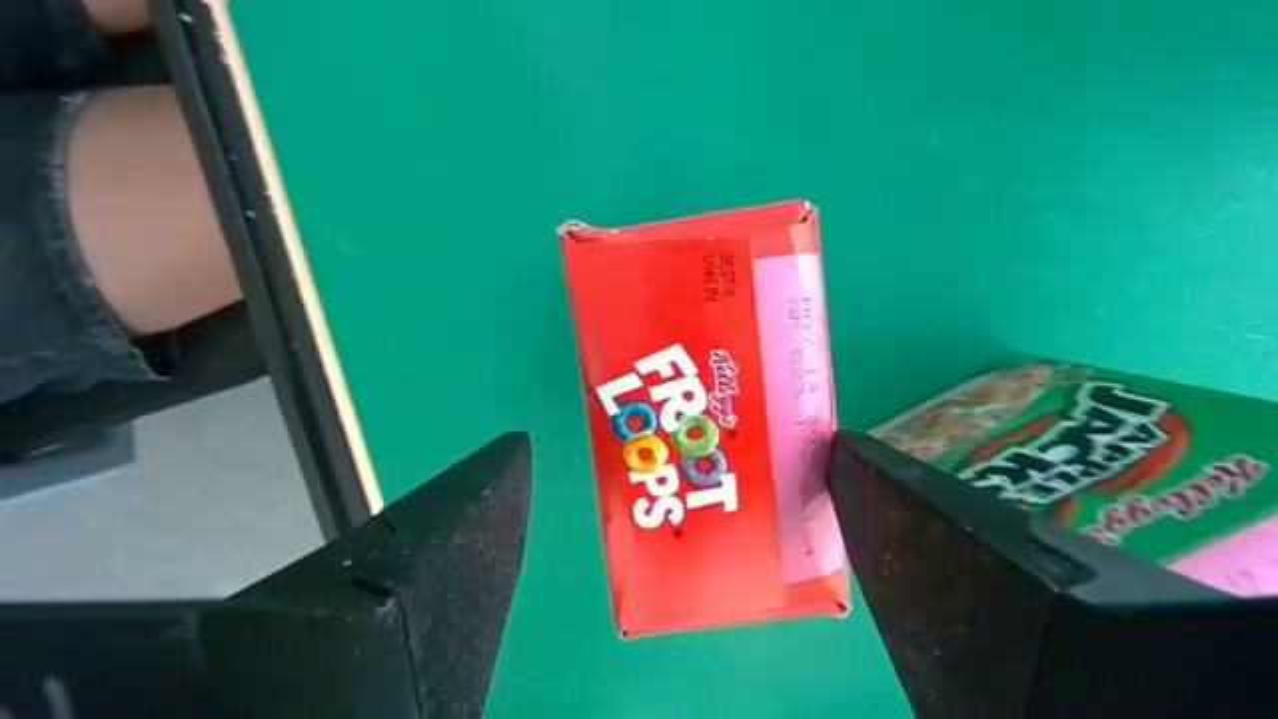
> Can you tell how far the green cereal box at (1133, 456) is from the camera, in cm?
13.9 cm
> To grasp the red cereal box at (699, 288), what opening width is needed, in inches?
1.6 in
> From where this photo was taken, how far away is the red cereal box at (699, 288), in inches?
4.0 in
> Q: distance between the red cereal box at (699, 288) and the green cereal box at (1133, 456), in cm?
10.9 cm
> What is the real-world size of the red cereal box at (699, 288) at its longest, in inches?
2.6 in
